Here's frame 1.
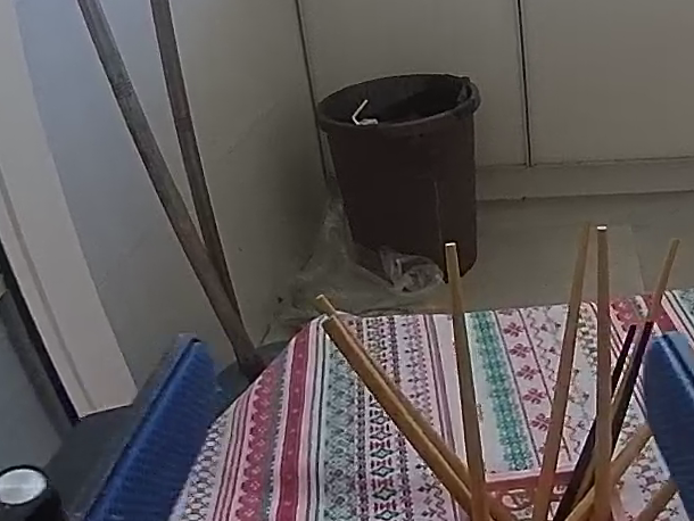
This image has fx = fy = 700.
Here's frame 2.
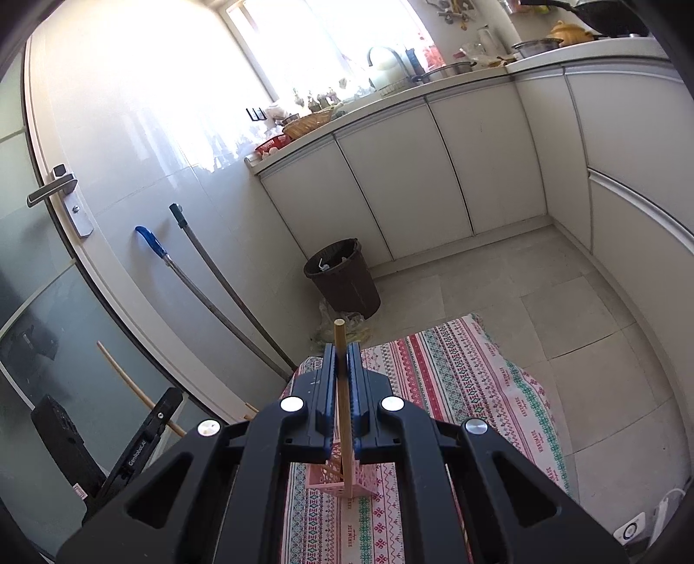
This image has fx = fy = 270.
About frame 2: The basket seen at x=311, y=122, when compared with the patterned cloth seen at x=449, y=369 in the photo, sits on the left.
